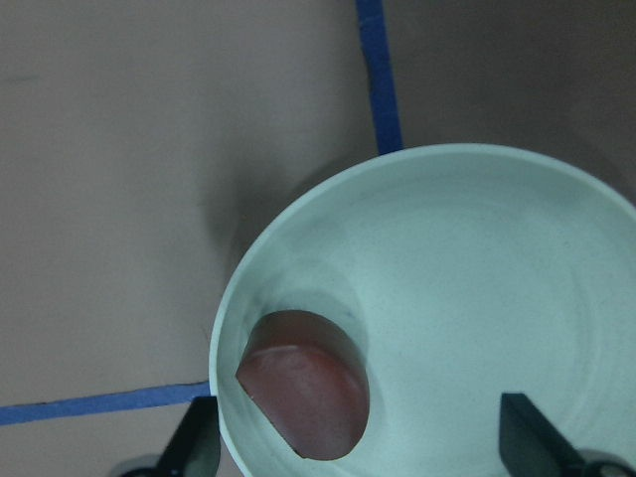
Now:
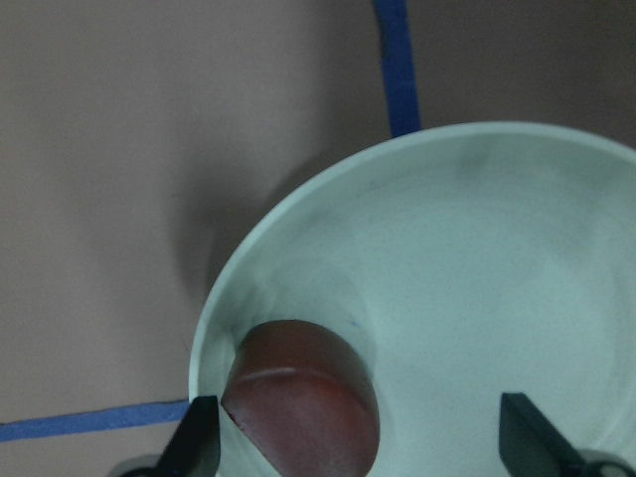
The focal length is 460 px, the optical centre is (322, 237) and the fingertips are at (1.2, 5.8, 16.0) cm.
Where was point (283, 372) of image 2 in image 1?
[288, 349]
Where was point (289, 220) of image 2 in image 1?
[293, 223]
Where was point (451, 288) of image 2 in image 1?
[432, 284]
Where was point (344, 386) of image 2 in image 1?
[338, 362]
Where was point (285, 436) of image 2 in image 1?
[289, 405]
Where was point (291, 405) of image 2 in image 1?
[294, 377]
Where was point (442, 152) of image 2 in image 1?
[419, 168]
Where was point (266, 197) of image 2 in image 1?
[275, 205]
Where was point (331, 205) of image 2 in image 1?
[328, 211]
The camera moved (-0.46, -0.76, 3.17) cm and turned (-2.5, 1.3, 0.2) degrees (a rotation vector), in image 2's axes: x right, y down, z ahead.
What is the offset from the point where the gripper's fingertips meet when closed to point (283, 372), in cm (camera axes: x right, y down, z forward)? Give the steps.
In image 1: (288, 349)
Lens distortion: small
Without the rotation = (288, 349) rotated by (2.5, -1.3, -0.2) degrees = (278, 328)
Parallax in y = 328 - 372 = -44 px
Pixels from centre = 328 - 237 = 91 px
Depth = (focal length × move down - pixels from centre × move ahead) / parallax = (460 × (-0.76) - 91 × 3.17) / (-44) = (-349.6 - 288.47) / (-44) = -638.07 / (-44) = 14.5 cm
Right of the camera = (x - centre x) × depth / focal length = (283 - 322) × 14.5 / 460 = -1.2 cm
Down from the camera = (y - centre y) × depth / focal length = (372 - 237) × 14.5 / 460 = 4.3 cm
From the fingertips = (right, down, depth) - fingertips = (-1.2, 4.3, 14.5) - (1.2, 5.8, 16.0) = (-2.4, -1.5, -1.5) cm
Between the fingers? maybe
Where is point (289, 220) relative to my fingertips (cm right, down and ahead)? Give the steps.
In image 1: (293, 223)
Lens distortion: small
Without the rotation = (293, 223) rotated by (2.5, -1.3, -0.2) degrees = (282, 203)
Parallax in y = 203 - 220 = -17 px
Pixels from centre = 203 - 237 = -34 px
Depth = (focal length × move down - pixels from centre × move ahead) / parallax = (460 × (-0.76) - (-34) × 3.17) / (-17) = (-349.6 - (-107.78)) / (-17) = -241.82 / (-17) = 14.2 cm
Right of the camera = (x - centre x) × depth / focal length = (289 - 322) × 14.2 / 460 = -1.0 cm
Down from the camera = (y - centre y) × depth / focal length = (220 - 237) × 14.2 / 460 = -0.5 cm
From the fingertips = (right, down, depth) - fingertips = (-1.0, -0.5, 14.2) - (1.2, 5.8, 16.0) = (-2.2, -6.3, -1.8) cm
Between the fingers? no
